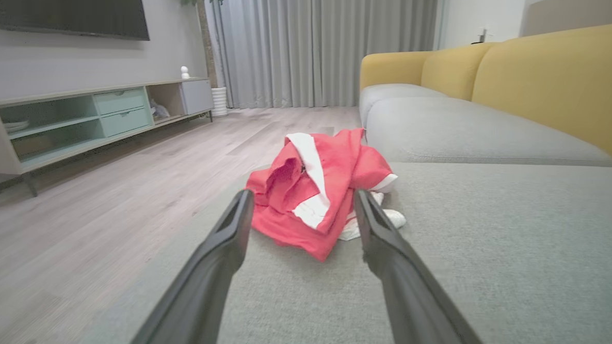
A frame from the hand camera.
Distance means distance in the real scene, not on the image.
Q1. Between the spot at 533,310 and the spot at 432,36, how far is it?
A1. Best guess: 391 centimeters.

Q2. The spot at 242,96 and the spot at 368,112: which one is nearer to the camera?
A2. That would be the spot at 368,112.

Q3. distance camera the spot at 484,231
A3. Close to 27 centimeters.

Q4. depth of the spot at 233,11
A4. The spot at 233,11 sits about 348 centimeters away.

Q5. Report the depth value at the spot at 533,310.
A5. Around 19 centimeters.

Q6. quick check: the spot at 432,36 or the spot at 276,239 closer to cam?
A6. the spot at 276,239

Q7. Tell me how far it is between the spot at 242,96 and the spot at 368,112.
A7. Best guess: 276 centimeters.

